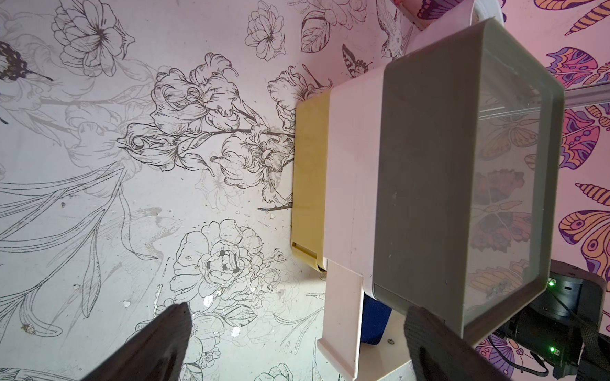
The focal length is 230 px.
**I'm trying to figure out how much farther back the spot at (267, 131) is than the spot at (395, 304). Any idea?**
11.2 centimetres

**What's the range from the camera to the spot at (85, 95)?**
20.1 centimetres

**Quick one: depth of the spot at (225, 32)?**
26.1 centimetres

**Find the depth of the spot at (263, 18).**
28.4 centimetres

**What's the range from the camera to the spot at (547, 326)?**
30.8 centimetres

